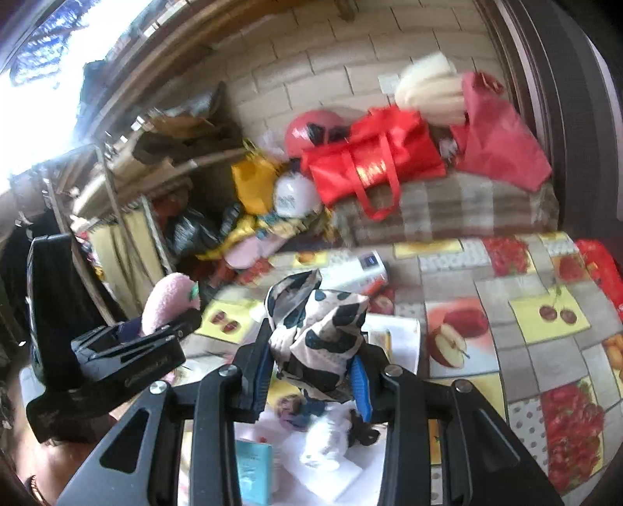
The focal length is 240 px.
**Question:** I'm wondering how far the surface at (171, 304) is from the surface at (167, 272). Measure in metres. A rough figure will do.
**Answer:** 0.95 meters

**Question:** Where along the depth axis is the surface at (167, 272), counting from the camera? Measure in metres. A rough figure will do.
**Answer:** 0.96 meters

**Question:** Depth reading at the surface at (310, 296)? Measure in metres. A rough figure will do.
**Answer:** 0.10 meters

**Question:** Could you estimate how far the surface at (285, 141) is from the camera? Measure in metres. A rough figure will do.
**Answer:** 0.81 meters

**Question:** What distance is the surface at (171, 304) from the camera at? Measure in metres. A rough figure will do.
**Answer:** 0.17 meters

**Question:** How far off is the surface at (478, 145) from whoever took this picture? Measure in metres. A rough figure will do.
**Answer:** 0.46 meters

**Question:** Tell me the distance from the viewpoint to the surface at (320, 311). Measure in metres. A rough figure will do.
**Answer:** 0.09 meters

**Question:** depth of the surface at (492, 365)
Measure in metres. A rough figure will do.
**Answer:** 0.23 meters

